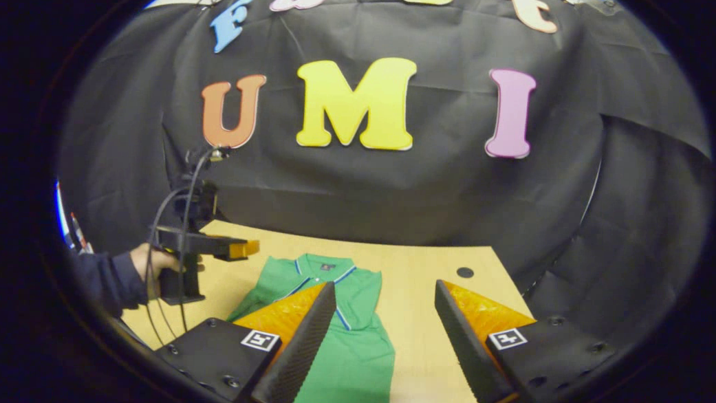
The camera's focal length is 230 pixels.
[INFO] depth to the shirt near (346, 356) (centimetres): 31.7
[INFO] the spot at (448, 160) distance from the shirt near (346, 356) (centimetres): 59.9
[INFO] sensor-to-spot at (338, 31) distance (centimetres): 49.2
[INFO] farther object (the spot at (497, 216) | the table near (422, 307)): spot at (497, 216)
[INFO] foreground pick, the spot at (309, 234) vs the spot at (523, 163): spot at (523, 163)
